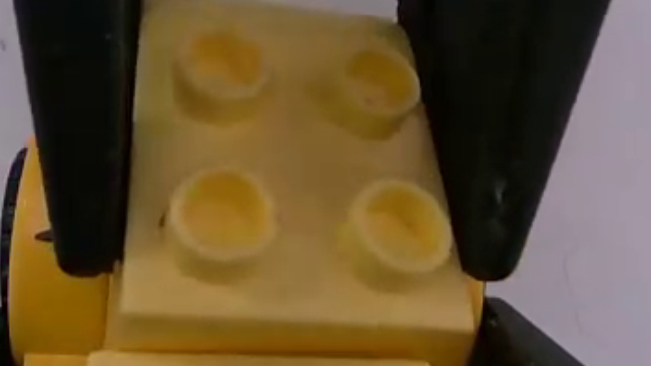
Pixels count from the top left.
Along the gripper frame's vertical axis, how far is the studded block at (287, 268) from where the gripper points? I'd say 30mm up.
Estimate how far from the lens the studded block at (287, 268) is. About 65mm from the camera.
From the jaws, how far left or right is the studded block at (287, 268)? It comes to 4mm to the right.
